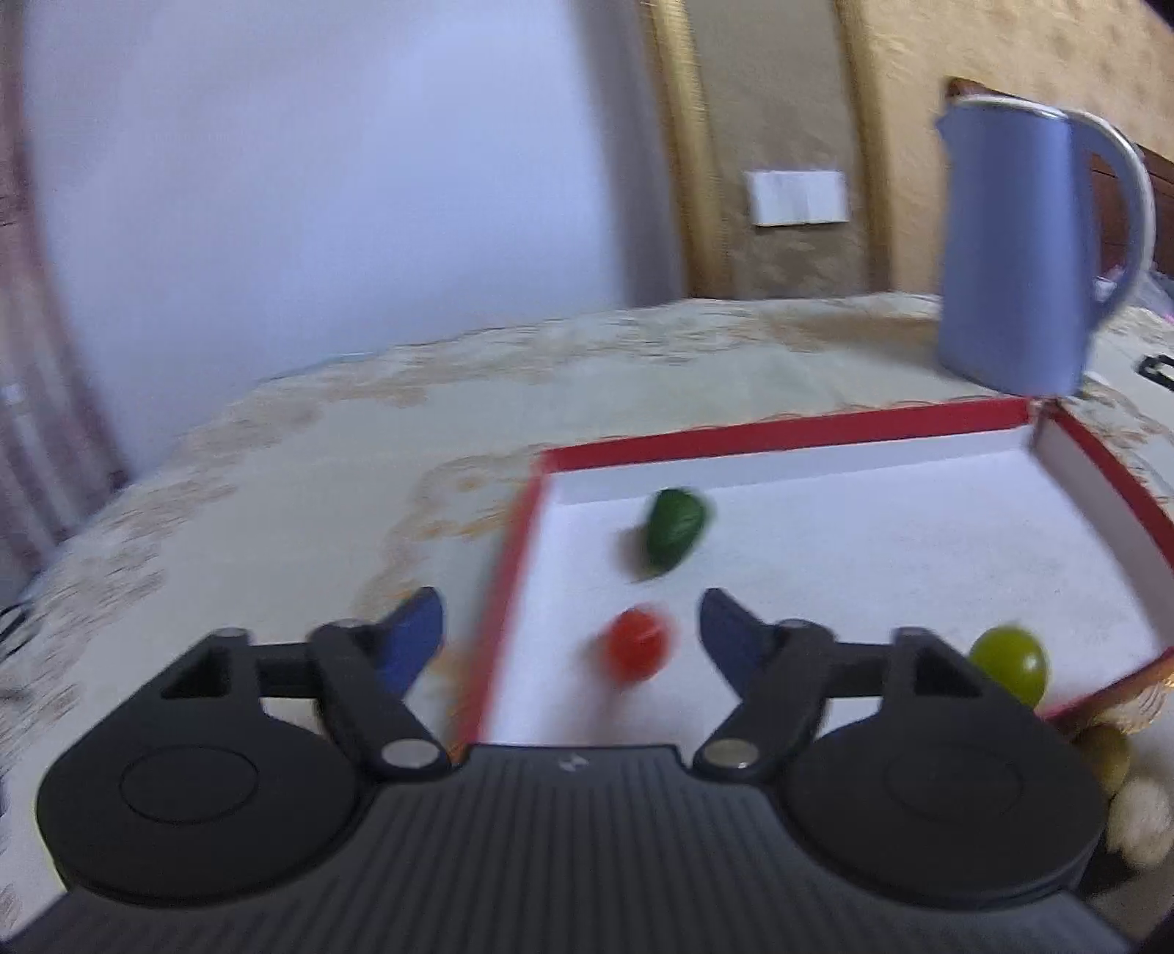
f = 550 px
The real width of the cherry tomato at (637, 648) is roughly 1 inch.
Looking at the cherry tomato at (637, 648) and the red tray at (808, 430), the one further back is the red tray.
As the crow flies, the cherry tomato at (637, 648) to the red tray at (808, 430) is 6 inches.
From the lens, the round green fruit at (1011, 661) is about 5 inches away.
